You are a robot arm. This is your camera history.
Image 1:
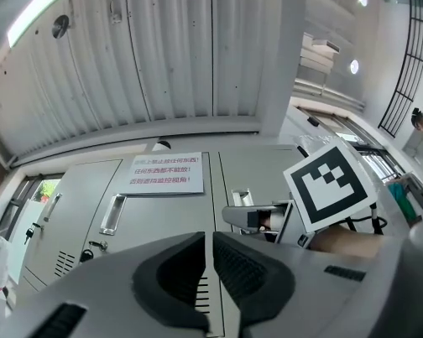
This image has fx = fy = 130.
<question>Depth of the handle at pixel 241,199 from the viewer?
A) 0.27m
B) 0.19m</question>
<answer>A</answer>
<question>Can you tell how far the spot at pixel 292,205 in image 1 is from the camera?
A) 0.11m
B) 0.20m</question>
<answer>A</answer>
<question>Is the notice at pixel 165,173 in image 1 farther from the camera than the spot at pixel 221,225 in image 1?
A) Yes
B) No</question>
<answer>A</answer>
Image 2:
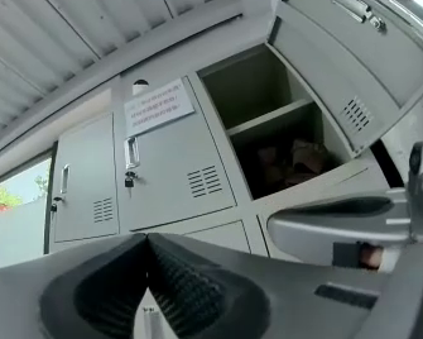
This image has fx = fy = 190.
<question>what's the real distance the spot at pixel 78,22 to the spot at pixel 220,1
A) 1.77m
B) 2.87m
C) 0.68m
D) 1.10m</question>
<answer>D</answer>
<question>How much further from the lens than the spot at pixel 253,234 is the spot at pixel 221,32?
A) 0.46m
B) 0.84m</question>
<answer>B</answer>
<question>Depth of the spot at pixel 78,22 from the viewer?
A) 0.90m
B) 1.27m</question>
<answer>A</answer>
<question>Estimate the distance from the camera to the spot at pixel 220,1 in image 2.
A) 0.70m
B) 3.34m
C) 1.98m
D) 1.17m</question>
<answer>D</answer>
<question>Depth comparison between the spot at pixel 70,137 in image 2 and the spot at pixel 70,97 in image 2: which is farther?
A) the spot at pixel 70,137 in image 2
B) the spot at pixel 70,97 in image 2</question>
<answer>B</answer>
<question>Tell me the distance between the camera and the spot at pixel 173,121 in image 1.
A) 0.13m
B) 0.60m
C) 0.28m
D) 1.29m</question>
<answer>D</answer>
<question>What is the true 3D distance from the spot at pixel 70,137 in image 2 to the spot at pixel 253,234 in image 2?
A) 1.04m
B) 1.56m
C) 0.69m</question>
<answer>C</answer>
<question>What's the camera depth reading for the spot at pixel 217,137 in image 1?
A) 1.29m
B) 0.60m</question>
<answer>A</answer>
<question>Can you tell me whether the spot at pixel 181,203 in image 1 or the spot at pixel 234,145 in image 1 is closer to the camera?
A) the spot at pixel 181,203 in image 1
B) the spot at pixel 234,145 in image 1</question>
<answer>A</answer>
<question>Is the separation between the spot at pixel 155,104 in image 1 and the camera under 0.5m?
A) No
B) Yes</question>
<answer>A</answer>
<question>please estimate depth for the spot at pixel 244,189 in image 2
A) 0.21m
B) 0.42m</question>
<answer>B</answer>
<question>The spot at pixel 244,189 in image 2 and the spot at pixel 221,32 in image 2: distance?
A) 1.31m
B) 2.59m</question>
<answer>A</answer>
